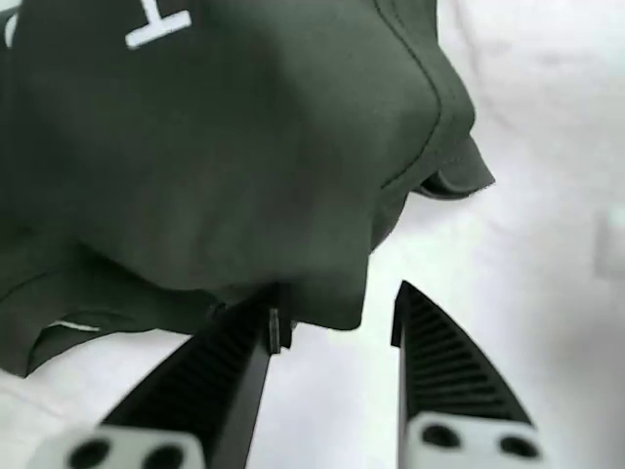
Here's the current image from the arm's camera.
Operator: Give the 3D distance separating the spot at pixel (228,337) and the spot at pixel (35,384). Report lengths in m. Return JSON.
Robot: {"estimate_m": 0.159}
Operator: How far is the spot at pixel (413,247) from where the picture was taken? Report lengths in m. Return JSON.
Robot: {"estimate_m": 0.177}
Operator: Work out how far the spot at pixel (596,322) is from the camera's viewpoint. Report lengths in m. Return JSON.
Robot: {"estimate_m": 0.183}
